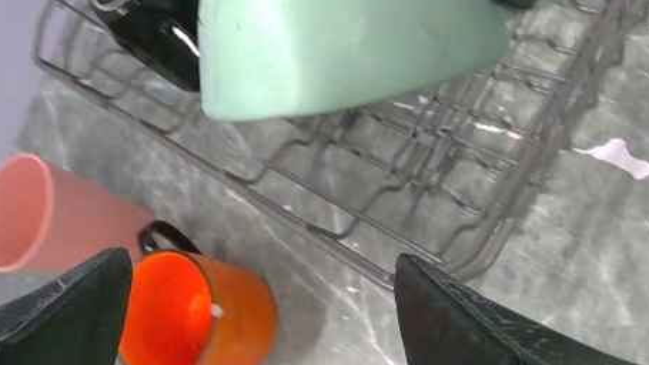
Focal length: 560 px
Question: If the orange mug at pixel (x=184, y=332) were slid sideways to the nearer side edge of the photo, which edge would it reach, left or right?
Answer: left

Question: On a centred gripper, which side is a bumper pad against the orange mug least needed, left or right?
Answer: right

